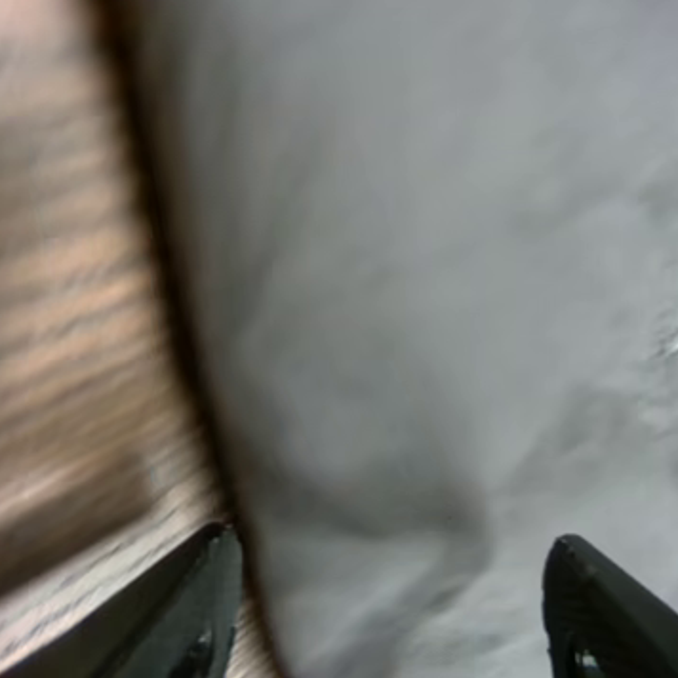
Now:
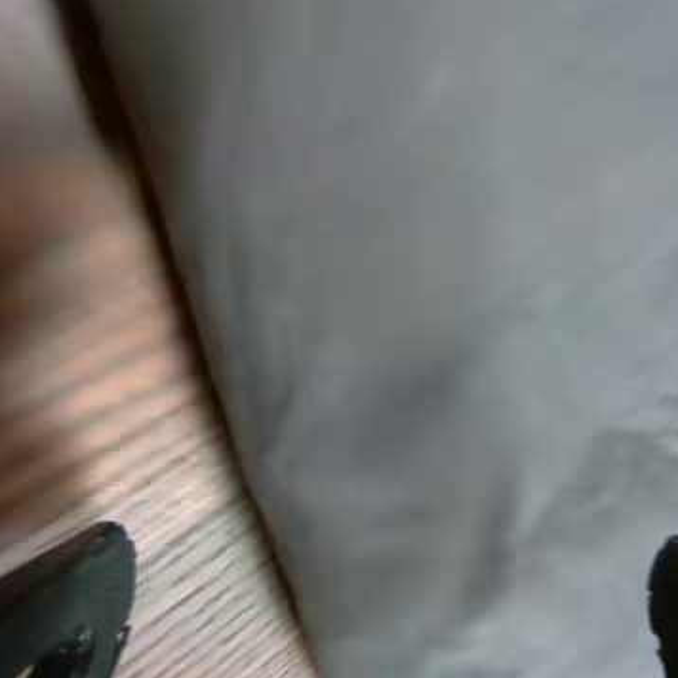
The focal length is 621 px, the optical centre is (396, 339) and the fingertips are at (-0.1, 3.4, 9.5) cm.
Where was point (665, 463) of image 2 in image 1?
[639, 428]
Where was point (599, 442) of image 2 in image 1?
[576, 395]
